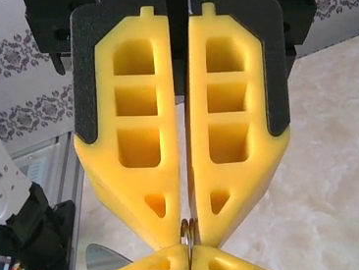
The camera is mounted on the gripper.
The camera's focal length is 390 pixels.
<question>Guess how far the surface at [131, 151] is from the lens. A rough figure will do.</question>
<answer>4in</answer>
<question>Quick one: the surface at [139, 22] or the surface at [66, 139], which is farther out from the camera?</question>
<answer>the surface at [66, 139]</answer>
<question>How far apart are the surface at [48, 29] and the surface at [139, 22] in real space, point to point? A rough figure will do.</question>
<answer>2in</answer>
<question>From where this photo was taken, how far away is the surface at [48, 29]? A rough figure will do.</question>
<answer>5in</answer>
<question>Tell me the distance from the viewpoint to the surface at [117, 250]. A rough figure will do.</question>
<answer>22in</answer>
